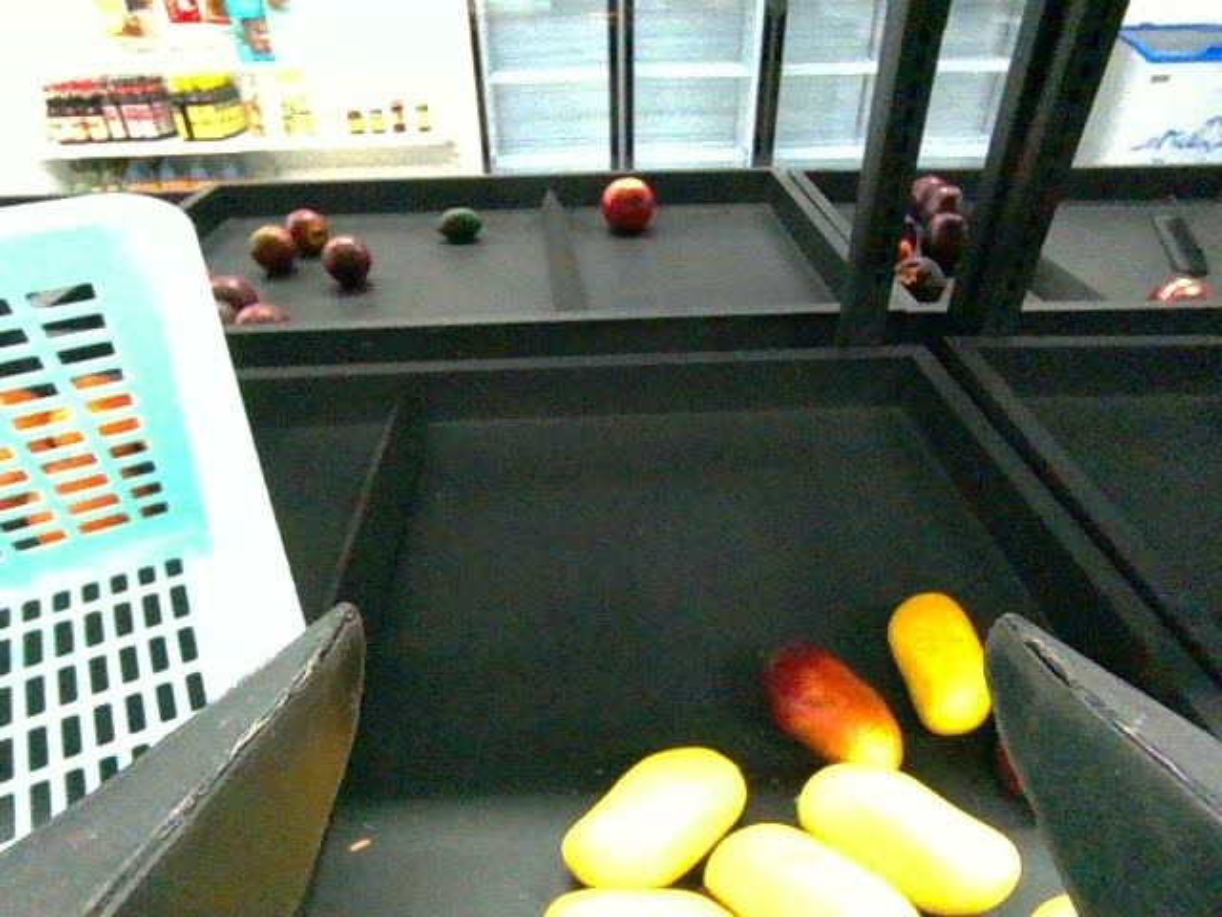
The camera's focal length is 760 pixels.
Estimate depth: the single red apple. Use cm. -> around 140cm
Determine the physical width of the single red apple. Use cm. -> around 10cm
